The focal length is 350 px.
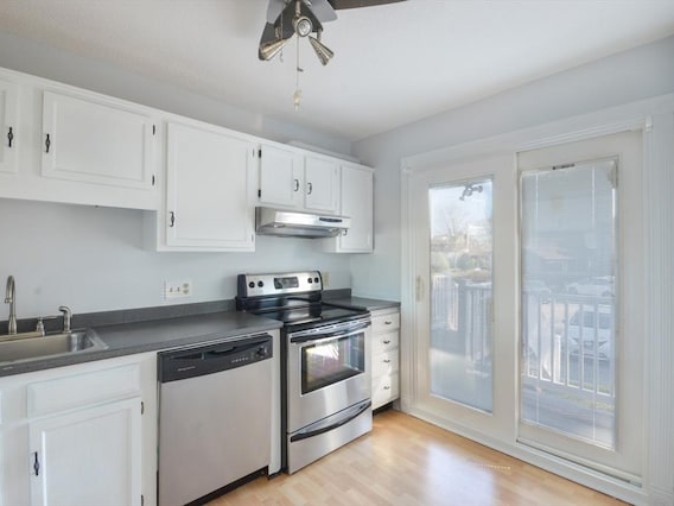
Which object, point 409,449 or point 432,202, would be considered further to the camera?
point 432,202

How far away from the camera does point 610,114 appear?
2047 millimetres

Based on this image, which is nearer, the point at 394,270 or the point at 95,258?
the point at 95,258

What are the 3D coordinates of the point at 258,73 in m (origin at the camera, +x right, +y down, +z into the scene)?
(-0.51, -1.15, 2.21)

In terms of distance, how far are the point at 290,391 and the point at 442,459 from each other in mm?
1154

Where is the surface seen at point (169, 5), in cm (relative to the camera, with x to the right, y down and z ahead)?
(-79, -117, 162)

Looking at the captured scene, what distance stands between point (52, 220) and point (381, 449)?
8.42 feet

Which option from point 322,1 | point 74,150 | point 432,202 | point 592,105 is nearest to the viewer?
point 322,1

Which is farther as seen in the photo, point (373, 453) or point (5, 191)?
point (373, 453)

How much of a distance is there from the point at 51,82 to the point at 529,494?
3407mm

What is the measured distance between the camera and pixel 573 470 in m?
2.17

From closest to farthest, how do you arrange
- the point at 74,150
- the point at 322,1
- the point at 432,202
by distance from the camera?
the point at 322,1 → the point at 74,150 → the point at 432,202

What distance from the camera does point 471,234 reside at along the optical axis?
8.84ft

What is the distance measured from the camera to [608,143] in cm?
209

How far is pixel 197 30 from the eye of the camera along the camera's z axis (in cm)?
180

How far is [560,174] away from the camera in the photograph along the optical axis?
2.28 m

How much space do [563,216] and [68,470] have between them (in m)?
2.99

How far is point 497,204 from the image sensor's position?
8.33 ft

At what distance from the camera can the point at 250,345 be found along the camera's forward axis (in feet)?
6.74

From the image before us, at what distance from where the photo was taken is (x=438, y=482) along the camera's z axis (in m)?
2.13

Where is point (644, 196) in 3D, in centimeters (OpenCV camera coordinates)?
(170, -31, 196)

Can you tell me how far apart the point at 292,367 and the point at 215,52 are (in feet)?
6.42

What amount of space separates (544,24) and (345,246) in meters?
2.00
